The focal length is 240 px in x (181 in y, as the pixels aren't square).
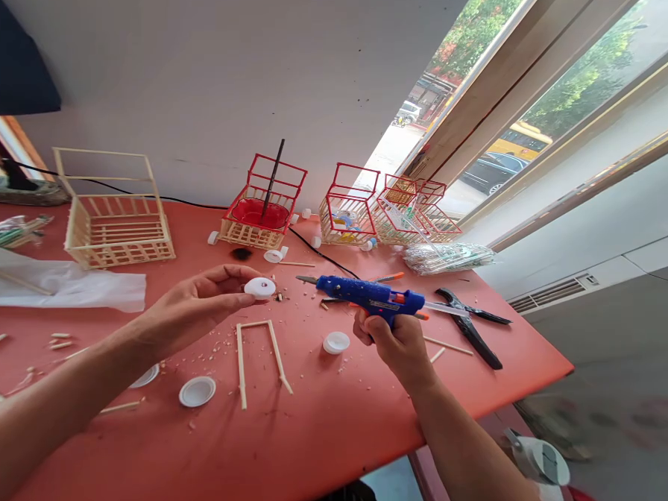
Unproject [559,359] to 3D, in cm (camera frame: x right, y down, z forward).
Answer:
(43.2, 27.8, 46.1)

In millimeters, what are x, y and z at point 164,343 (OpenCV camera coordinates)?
(-152, 111, 208)

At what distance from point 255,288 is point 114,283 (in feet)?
0.65

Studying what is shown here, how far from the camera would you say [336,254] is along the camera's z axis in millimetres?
497

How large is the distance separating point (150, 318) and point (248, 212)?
0.29m

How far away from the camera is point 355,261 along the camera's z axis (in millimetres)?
500

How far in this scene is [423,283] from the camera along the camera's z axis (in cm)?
51.2

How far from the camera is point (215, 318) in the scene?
25.0 centimetres

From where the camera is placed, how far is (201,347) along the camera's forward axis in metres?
0.28

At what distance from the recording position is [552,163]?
89.9 cm

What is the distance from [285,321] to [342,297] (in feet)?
0.52

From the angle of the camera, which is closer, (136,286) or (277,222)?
(136,286)

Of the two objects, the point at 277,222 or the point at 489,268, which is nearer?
the point at 277,222

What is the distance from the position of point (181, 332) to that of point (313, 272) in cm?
24.7

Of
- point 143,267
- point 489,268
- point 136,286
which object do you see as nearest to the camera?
point 136,286

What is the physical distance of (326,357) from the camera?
0.32 m

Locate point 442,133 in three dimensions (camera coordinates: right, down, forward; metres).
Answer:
(0.229, -0.331, 0.519)

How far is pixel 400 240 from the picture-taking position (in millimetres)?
556

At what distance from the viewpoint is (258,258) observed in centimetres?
42.1

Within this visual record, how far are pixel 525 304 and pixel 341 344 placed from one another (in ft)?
1.77

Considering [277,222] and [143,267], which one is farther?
[277,222]

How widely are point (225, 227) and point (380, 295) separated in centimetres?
29.6

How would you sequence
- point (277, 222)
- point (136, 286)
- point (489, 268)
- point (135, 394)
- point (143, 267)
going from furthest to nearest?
point (489, 268)
point (277, 222)
point (143, 267)
point (136, 286)
point (135, 394)
